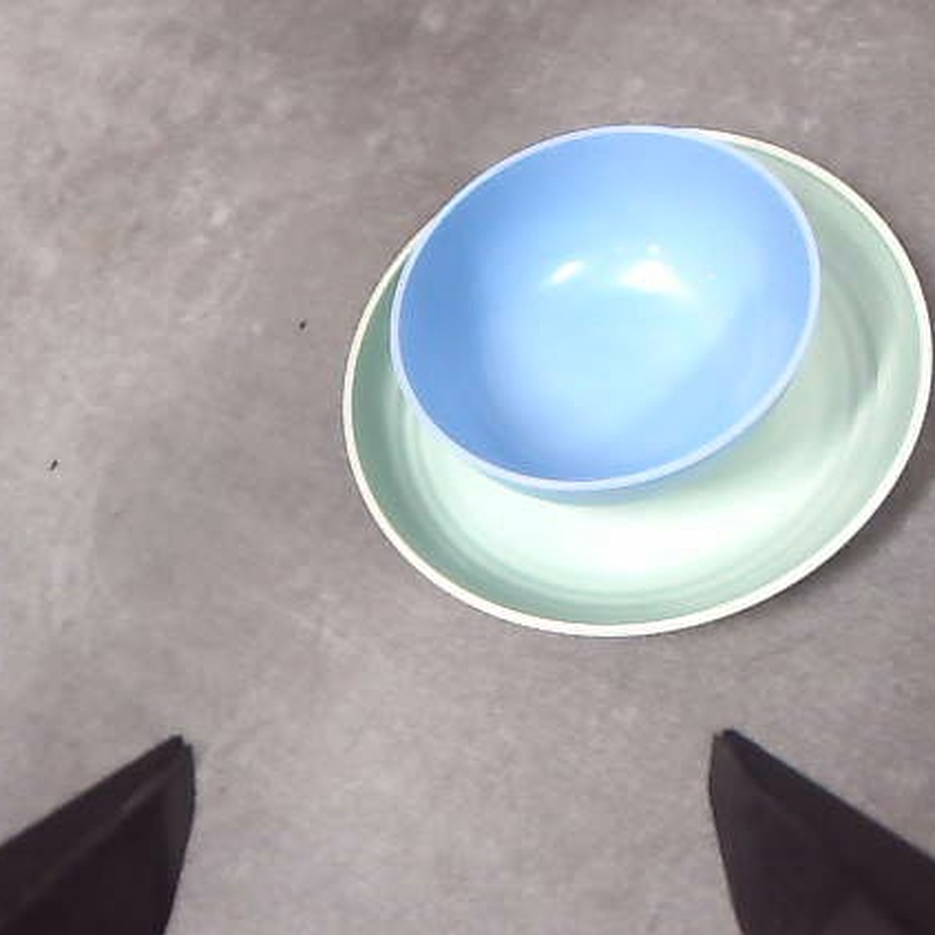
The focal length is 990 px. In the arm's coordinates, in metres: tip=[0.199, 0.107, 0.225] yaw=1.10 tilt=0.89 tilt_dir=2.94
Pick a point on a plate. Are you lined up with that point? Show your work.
Plate: at (611, 562)
Spot straight below the gripper: (658, 931)
Offset right in the picture: about -0.004 m
Offset up in the picture: about 0.117 m
Picture right, in the arm's axes = (cos(yaw), sin(yaw)) = (cos(1.10), sin(1.10)) = (0.454, 0.891)
Picture up, in the arm's axes = (-sin(yaw), cos(yaw)) = (-0.891, 0.454)
Move = offset right * picture right + offset up * picture up = -0.004 * (0.454, 0.891) + 0.117 * (-0.891, 0.454) = (-0.106, 0.050) m
Goal = tip + move = (0.199, 0.107) + (-0.106, 0.050) = (0.093, 0.157) m
Distance to move = sqrt((-0.106)^2 + 0.050^2) = 0.117 m
Lined up (within 0.02 m)? 0.117 >= 0.02, so no
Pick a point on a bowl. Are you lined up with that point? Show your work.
Bowl: at (608, 306)
Spot straight below the gripper: (658, 931)
Offset right in the picture: about 0.001 m
Offset up in the picture: about 0.225 m
Picture right, in the arm's axes = (cos(yaw), sin(yaw)) = (cos(1.10), sin(1.10)) = (0.454, 0.891)
Picture up, in the arm's axes = (-sin(yaw), cos(yaw)) = (-0.891, 0.454)
Move = offset right * picture right + offset up * picture up = 0.001 * (0.454, 0.891) + 0.225 * (-0.891, 0.454) = (-0.200, 0.103) m
Goal = tip + move = (0.199, 0.107) + (-0.200, 0.103) = (-0.001, 0.210) m
Distance to move = sqrt((-0.200)^2 + 0.103^2) = 0.225 m
Lined up (within 0.02 m)? 0.225 >= 0.02, so no
